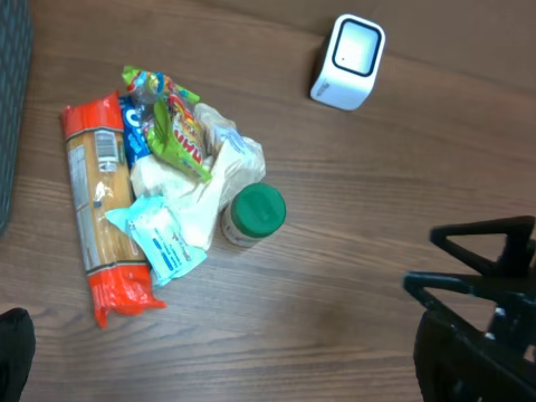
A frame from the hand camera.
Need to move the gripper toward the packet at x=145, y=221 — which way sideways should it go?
left
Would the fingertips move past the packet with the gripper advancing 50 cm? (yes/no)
Yes.
